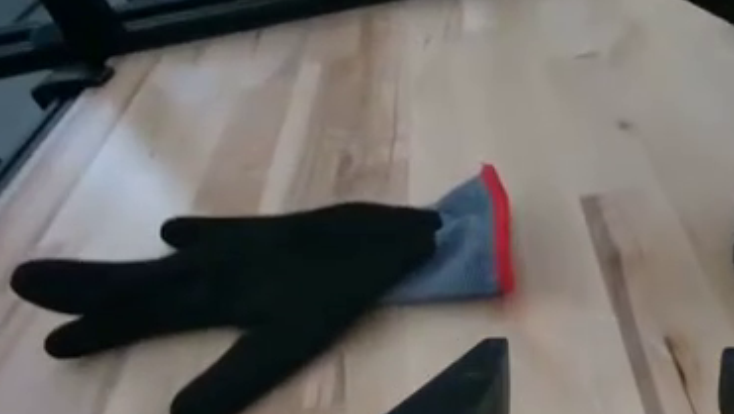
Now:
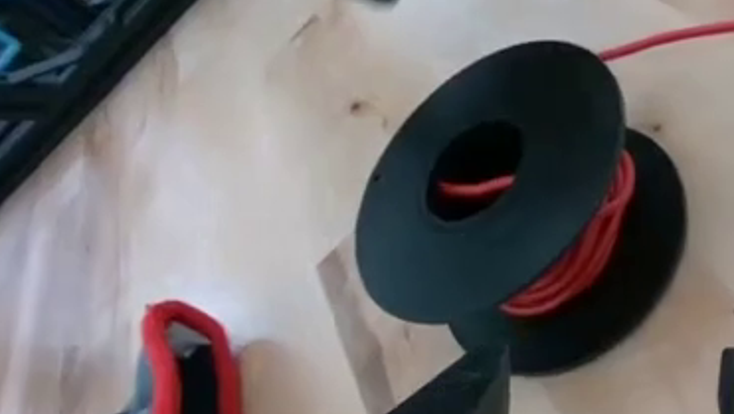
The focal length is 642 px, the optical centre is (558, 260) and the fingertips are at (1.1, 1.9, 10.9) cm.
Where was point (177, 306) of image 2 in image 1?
[493, 169]
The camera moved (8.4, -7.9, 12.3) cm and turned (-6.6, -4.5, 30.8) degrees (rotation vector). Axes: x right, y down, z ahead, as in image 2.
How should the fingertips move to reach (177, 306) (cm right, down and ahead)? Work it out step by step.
Match in image 1: (493, 169)
Lens distortion: small
With the camera's turn undone = (493, 169) rotated by (6.6, 4.5, -30.8) degrees = (483, 130)
Shift in x = 483 - 177 = 306 px
Pixels from centre = 483 - 558 = -75 px
Depth = (focal length * move right - pixels from centre * move ahead) / shift = (642 * 8.4 - (-75) * 12.3) / 306 = (5392.8 - (-922.5)) / 306 = 6315.3 / 306 = 20.6 cm
Right of the camera ≈ -12.4 cm
Down from the camera ≈ 1.5 cm
From the fingertips = (right, down, depth) - fingertips = (-12.4, 1.5, 20.6) - (1.1, 1.9, 10.9) = (-13.5, -0.4, 9.7) cm
Between the fingers? no
